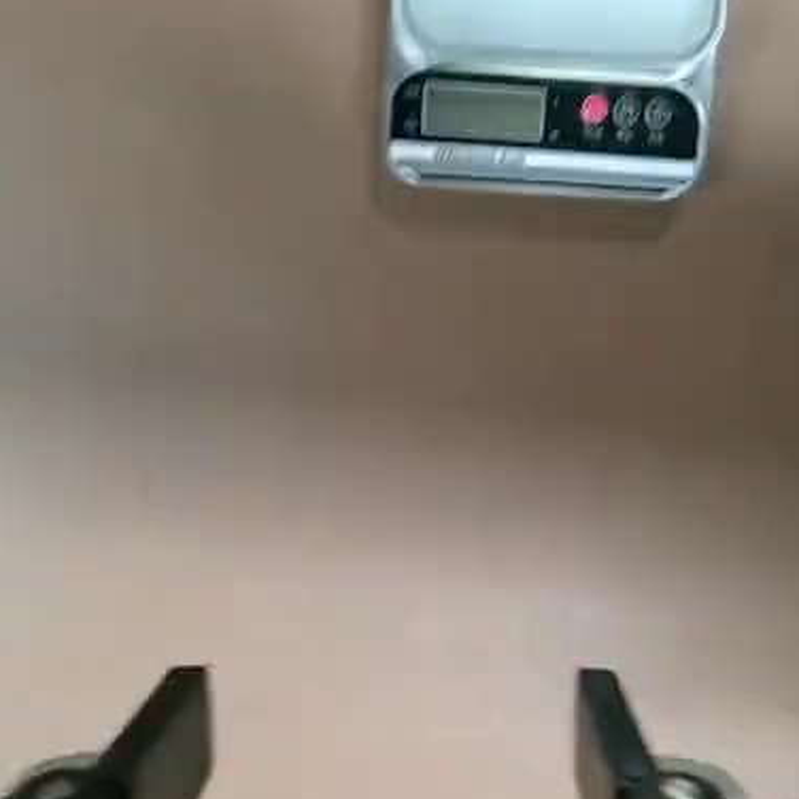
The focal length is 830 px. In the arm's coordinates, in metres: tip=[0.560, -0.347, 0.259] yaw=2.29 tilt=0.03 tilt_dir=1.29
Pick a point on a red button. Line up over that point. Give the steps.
Red button: pixel (596, 109)
Going straight down, the gripper lands at: (425, 450)
Gap right in the picture ≈ 0.080 m
Gap up in the picture ≈ 0.161 m
Picture right, in the arm's axes = (cos(yaw), sin(yaw)) = (cos(2.29), sin(2.29)) = (-0.659, 0.752)
Picture up, in the arm's axes = (-sin(yaw), cos(yaw)) = (-0.752, -0.659)
Move = gap right * picture right + gap up * picture up = 0.080 * (-0.659, 0.752) + 0.161 * (-0.752, -0.659) = (-0.174, -0.046) m
New position = tip + move = (0.560, -0.347) + (-0.174, -0.046) = (0.386, -0.393) m
Length of the move = sqrt((-0.174)^2 + (-0.046)^2) = 0.180 m
Already lined up (within 0.02 m)? 0.180 >= 0.02, so no
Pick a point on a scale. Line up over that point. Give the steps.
Scale: pixel (557, 30)
Going straight down, the gripper lands at: (425, 450)
Gap right in the picture ≈ 0.059 m
Gap up in the picture ≈ 0.190 m
Picture right, in the arm's axes = (cos(yaw), sin(yaw)) = (cos(2.29), sin(2.29)) = (-0.659, 0.752)
Picture up, in the arm's axes = (-sin(yaw), cos(yaw)) = (-0.752, -0.659)
Move = gap right * picture right + gap up * picture up = 0.059 * (-0.659, 0.752) + 0.190 * (-0.752, -0.659) = (-0.182, -0.081) m
New position = tip + move = (0.560, -0.347) + (-0.182, -0.081) = (0.378, -0.428) m
Length of the move = sqrt((-0.182)^2 + (-0.081)^2) = 0.199 m
Already lined up (within 0.02 m)? 0.199 >= 0.02, so no
